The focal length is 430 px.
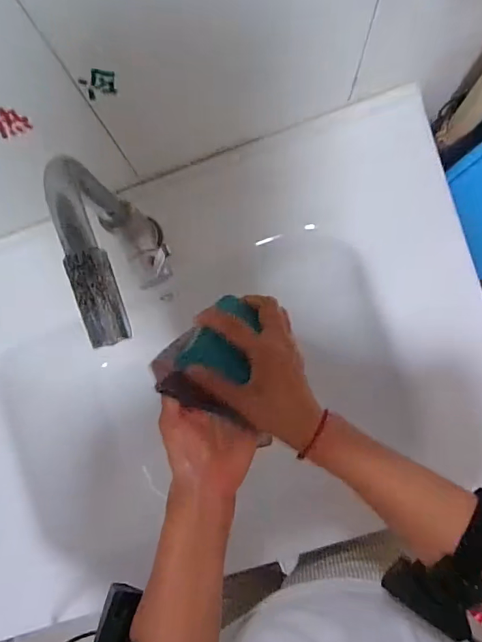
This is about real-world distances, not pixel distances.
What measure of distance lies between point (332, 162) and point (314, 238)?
3.64 inches

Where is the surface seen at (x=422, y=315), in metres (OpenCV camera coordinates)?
(0.225, -0.002, 0.538)

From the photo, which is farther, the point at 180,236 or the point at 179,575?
the point at 180,236

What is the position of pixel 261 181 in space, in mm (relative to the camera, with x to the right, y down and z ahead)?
(27, -177, 602)

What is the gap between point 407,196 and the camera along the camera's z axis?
0.55 m

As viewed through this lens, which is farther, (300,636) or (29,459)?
(29,459)

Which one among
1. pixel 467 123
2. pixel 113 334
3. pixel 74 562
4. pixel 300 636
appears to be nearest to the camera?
pixel 113 334

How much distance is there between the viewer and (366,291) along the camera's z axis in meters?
0.58

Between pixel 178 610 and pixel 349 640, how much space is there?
0.498 ft

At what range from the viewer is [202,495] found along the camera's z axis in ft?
1.08

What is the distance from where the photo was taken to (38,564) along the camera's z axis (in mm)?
502

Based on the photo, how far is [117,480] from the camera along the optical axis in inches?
22.51

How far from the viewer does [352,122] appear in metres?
0.56

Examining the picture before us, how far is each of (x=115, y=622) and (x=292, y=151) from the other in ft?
1.83

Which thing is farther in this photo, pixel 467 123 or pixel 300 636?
pixel 467 123

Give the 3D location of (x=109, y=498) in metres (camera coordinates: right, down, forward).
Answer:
(-0.184, 0.249, 0.559)

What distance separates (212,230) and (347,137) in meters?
0.20

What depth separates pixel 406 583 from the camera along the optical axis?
328mm

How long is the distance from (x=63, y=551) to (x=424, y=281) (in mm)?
572

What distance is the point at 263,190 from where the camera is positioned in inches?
23.78

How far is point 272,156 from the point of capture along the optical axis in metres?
0.59

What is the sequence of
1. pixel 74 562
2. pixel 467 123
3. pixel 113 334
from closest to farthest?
pixel 113 334 → pixel 74 562 → pixel 467 123

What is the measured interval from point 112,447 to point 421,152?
21.29 inches
